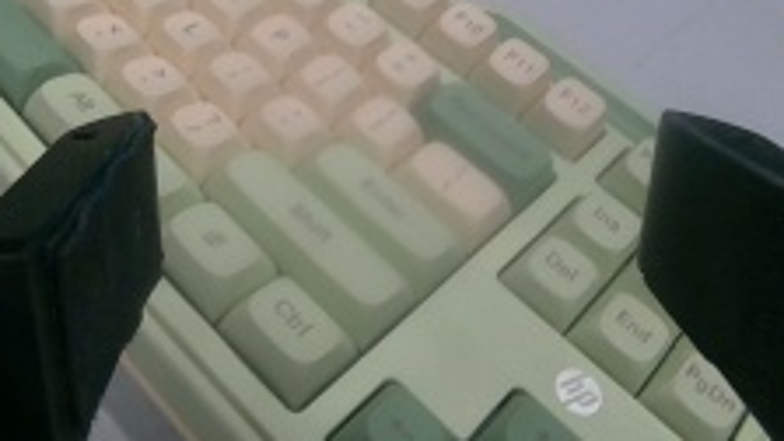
Q1. If you numbered the long green spacebar located at (12,47) and the Ctrl key located at (295,344) from right to left, which would get number 1: the Ctrl key located at (295,344) or the long green spacebar located at (12,47)?
A1. the Ctrl key

Q2. Would moving the gripper leftward in the image take it from the long green spacebar located at (12,47) toward the Ctrl key located at (295,344)?
A2. no

